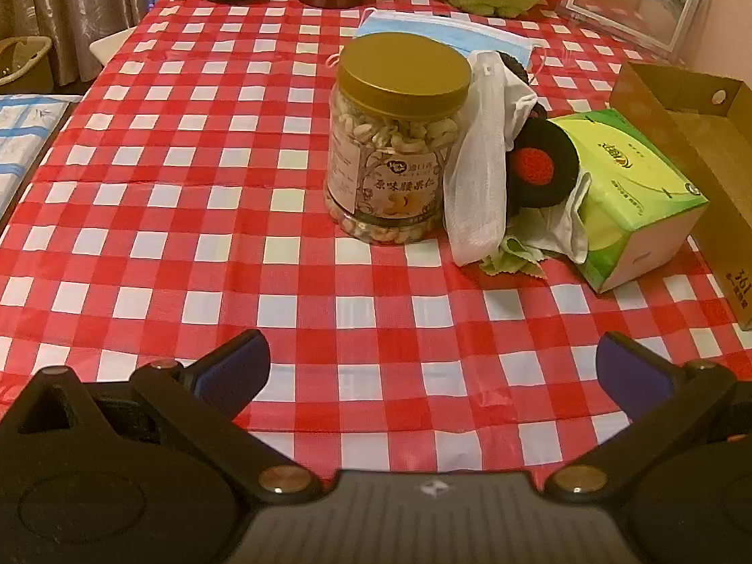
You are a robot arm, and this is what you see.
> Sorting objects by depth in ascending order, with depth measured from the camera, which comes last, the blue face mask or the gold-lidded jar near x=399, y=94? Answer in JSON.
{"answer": "the blue face mask"}
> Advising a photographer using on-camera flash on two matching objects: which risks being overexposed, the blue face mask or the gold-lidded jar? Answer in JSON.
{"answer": "the gold-lidded jar"}
